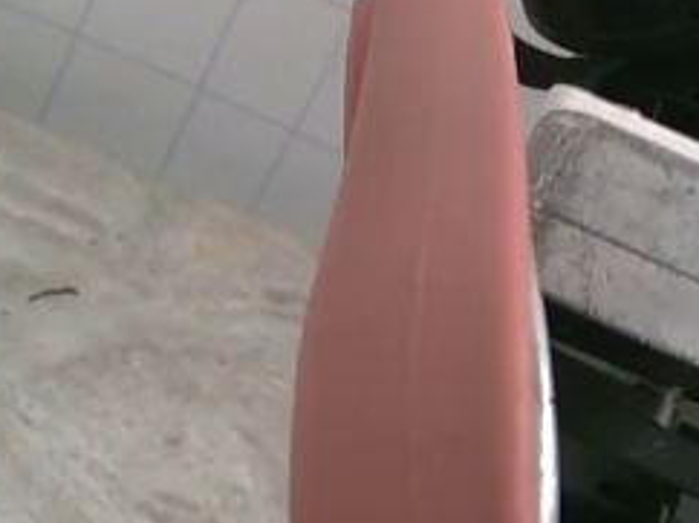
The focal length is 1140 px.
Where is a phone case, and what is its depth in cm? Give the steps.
Pixel: (426, 457)
Edges: (293, 426), (553, 426)
Size in the image = 553 − 293 = 260 px
Actual size ≈ 1.3 cm
Distance = focal length × actual size / size in the image = 1140 × 1.3 / 260 = 5.7 cm
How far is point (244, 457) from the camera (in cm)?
50.9
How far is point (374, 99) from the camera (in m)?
0.077
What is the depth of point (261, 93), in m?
0.702
